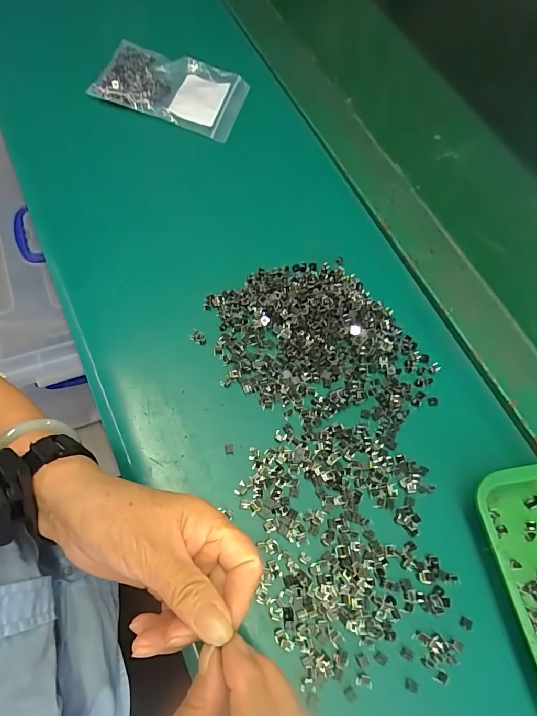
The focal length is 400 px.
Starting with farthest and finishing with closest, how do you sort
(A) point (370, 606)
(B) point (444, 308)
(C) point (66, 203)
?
(C) point (66, 203) > (B) point (444, 308) > (A) point (370, 606)

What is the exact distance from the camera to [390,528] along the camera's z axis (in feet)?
0.925

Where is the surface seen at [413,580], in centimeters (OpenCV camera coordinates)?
(9.7, 15.6, 26.7)

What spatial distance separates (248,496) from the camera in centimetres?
27.5

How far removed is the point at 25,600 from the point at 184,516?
0.418ft

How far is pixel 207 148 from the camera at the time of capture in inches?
18.97

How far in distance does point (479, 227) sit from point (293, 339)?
24.8 cm

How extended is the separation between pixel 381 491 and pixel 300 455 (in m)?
0.064

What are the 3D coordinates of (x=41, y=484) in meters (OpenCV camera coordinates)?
(-0.137, 0.077, 0.213)

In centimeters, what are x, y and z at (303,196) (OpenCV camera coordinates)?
(3.6, -20.1, 57.7)

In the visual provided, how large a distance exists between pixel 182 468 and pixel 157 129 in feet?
1.244

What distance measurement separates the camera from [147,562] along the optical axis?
0.179 m

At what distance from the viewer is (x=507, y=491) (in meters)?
0.308

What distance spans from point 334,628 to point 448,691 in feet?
0.256

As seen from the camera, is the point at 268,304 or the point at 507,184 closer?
the point at 268,304

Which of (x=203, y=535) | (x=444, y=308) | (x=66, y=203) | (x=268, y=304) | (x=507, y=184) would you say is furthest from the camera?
(x=66, y=203)

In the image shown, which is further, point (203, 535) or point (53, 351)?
point (53, 351)

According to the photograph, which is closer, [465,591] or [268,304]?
[465,591]

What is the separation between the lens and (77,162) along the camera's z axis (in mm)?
589

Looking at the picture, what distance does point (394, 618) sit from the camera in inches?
9.93

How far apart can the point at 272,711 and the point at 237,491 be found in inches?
5.61

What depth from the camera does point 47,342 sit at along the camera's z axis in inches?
27.31

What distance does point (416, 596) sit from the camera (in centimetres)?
26.1
